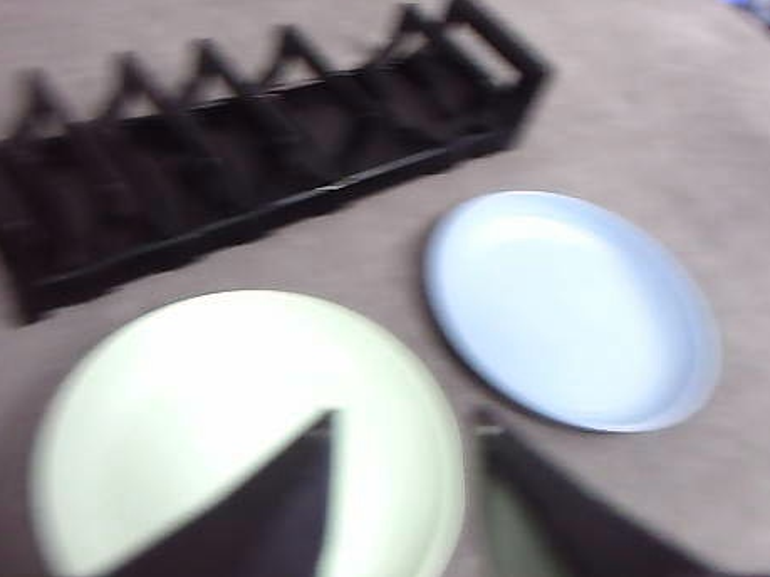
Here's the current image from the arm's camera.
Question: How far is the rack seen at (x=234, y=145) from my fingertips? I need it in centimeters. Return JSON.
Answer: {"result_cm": 41.7}

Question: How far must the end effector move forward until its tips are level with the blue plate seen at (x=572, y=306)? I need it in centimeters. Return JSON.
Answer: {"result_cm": 37.7}

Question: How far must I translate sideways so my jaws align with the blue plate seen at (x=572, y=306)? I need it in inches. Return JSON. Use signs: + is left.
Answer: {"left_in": -4.6}

